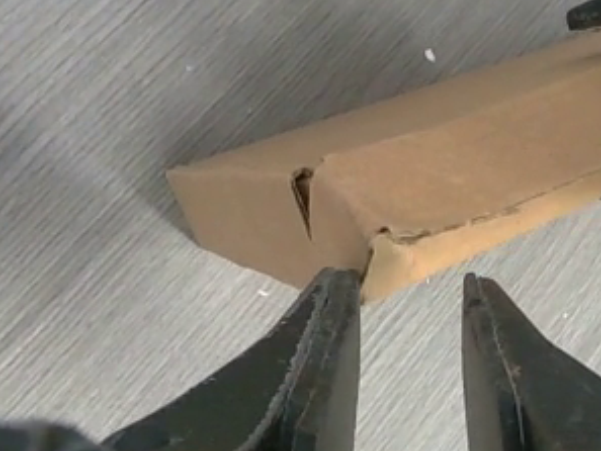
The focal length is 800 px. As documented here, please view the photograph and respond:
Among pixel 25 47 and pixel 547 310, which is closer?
pixel 25 47

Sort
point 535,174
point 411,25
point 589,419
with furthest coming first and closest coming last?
1. point 411,25
2. point 535,174
3. point 589,419

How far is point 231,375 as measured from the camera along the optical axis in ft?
0.317

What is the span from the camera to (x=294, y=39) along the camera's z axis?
294 millimetres

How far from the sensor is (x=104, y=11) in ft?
0.888

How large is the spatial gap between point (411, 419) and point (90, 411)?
0.126 meters

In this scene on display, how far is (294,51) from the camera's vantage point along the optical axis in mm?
294

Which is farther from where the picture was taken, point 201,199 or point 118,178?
point 118,178

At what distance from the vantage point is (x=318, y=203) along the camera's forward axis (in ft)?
0.527

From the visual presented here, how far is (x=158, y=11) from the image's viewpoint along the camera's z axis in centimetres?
27.7

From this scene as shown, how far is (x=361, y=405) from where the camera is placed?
0.320 m

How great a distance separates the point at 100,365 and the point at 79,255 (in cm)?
3.8

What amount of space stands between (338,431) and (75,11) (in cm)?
20.2

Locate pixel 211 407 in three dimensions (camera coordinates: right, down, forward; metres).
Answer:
(-0.009, 0.019, 0.085)

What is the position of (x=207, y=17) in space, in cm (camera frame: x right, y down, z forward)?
(-3.2, -7.3, 28.2)

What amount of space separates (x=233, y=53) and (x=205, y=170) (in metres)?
0.066

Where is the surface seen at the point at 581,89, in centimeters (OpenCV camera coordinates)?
(6.4, -3.1, 17.3)

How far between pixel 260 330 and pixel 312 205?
144 millimetres

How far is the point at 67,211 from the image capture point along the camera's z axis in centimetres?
27.4

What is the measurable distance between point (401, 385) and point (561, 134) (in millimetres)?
184

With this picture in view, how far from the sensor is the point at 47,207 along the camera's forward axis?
27.2 centimetres

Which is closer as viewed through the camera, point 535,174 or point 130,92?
point 535,174

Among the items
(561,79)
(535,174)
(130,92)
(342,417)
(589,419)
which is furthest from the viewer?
(130,92)
